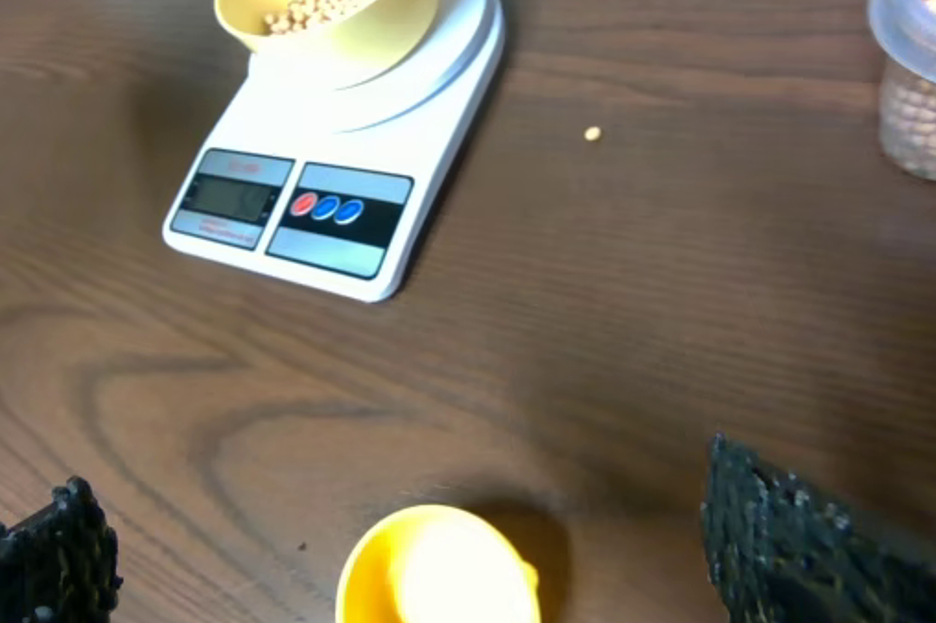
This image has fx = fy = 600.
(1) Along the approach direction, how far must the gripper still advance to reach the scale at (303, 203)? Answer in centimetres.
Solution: Close to 22.8 centimetres.
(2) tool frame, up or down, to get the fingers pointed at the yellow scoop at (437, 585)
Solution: Go down.
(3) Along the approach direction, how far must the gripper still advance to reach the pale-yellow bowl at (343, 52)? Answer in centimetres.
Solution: Close to 23.1 centimetres.
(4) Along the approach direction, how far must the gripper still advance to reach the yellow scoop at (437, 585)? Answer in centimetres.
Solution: Close to 7.5 centimetres.
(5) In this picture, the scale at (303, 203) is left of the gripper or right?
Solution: Left, that's it.
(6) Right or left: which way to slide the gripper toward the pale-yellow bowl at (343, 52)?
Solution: Left, that's it.
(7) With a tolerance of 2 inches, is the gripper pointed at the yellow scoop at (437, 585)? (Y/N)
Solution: N
